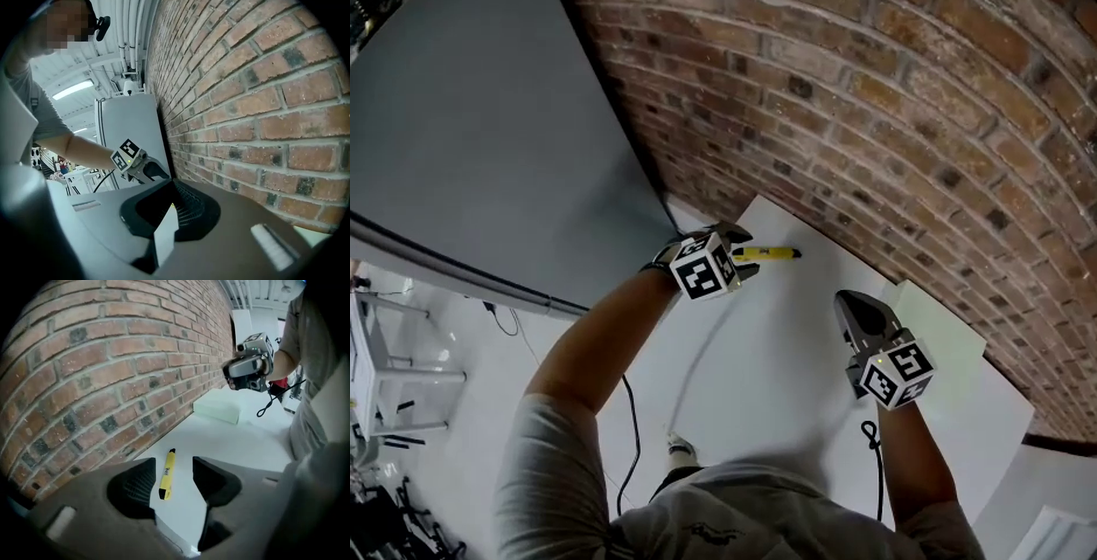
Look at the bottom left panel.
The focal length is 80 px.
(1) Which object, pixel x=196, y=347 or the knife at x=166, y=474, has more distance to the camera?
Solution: Pixel x=196, y=347 lies farther out.
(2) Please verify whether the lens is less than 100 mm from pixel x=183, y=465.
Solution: No
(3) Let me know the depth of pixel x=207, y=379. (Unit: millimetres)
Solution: Roughly 518 mm from the viewpoint.
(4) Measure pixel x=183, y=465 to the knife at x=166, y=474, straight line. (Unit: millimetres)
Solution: Straight line: 58 mm.
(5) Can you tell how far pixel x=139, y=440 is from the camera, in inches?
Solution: The camera is 10.9 in from pixel x=139, y=440.
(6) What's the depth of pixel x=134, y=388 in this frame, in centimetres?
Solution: About 21.3 cm from the camera.
